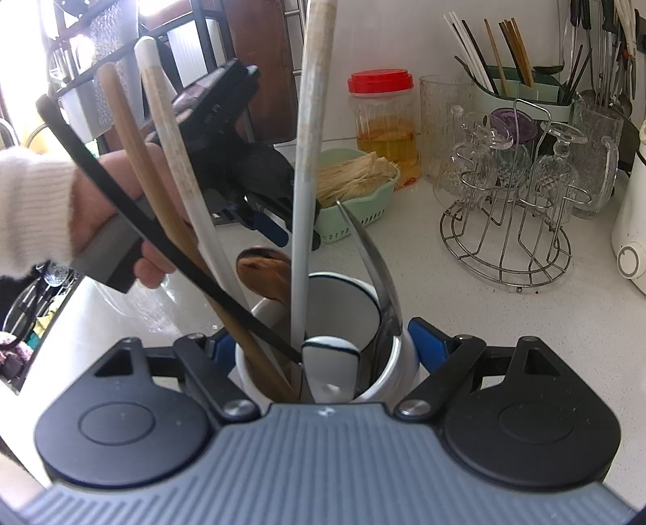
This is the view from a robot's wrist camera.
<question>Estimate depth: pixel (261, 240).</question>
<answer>377 mm</answer>
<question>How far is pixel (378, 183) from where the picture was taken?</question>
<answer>308 mm</answer>
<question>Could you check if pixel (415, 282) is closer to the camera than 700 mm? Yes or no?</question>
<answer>yes</answer>
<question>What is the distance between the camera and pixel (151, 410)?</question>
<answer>48 mm</answer>
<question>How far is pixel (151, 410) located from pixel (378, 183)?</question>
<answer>294 mm</answer>
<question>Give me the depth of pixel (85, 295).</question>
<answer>345 mm</answer>
